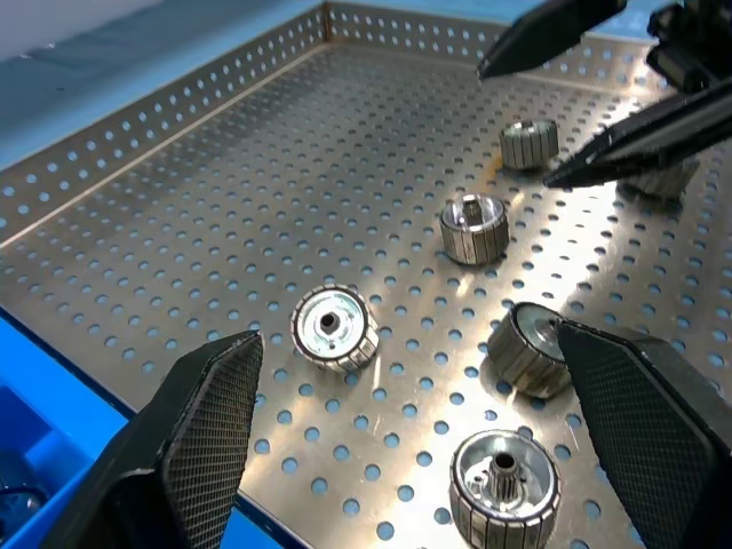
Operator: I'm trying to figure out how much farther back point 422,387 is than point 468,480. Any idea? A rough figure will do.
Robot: 5 cm.
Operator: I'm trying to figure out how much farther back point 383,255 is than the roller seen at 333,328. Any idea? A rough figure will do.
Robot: 6 cm.
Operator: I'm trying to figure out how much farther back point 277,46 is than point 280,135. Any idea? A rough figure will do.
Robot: 6 cm.
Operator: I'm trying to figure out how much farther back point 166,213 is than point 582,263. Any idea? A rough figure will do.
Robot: 6 cm.
